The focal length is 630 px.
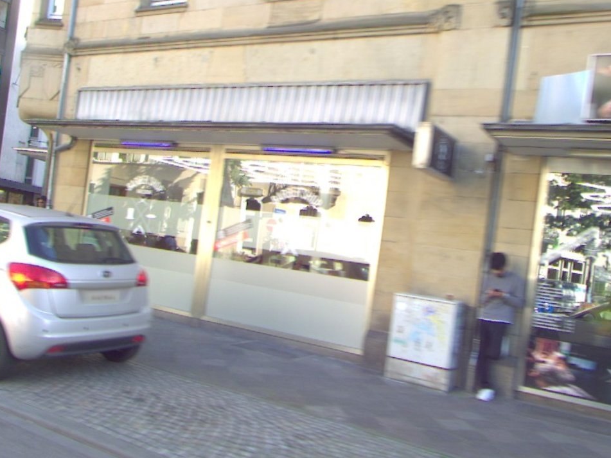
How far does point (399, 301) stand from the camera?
7863 mm

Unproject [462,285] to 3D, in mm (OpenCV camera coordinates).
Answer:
(1954, 680, 7851)

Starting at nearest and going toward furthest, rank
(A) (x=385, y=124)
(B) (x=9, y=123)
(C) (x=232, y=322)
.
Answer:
(A) (x=385, y=124) → (C) (x=232, y=322) → (B) (x=9, y=123)

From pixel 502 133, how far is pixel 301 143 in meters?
3.04

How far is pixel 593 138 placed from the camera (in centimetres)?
641

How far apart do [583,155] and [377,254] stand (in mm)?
2855

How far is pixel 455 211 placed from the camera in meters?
7.98

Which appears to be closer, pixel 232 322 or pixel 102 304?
pixel 102 304

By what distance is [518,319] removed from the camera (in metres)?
7.54

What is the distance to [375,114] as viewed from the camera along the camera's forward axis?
8674 millimetres

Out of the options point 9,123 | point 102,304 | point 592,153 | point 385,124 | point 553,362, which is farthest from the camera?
point 9,123

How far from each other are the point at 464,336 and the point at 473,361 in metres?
0.31

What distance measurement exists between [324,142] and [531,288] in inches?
128

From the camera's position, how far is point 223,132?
8.92m

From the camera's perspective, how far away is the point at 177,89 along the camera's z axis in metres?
10.7

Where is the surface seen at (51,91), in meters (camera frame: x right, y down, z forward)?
(-5.06, -2.62, 12.72)

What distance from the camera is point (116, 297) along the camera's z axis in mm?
6429

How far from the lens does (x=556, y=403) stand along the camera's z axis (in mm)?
7242

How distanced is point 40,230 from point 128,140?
5.16 meters

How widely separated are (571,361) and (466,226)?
1950mm

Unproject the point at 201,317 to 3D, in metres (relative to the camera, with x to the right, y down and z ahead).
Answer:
(-1.65, 1.35, 10.03)

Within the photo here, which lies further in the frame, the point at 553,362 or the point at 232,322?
the point at 232,322

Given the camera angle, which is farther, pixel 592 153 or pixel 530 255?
pixel 530 255
